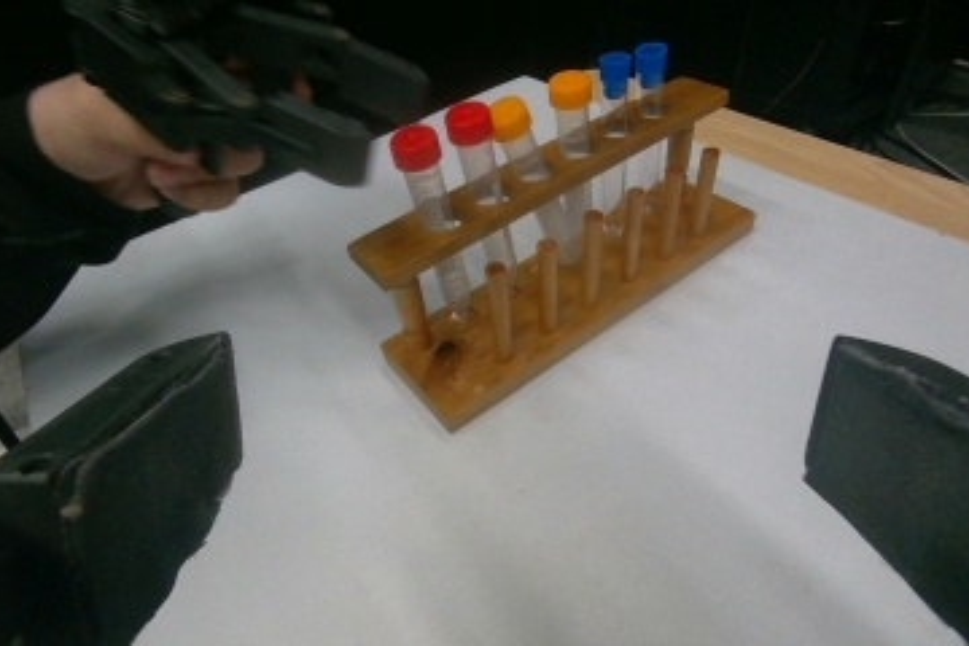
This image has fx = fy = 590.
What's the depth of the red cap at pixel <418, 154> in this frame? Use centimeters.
24.2 centimeters
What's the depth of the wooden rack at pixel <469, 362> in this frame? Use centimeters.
30.8 centimeters
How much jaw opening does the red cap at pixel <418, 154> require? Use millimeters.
20 millimeters
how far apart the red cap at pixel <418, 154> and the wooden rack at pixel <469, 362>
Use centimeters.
11.4 centimeters
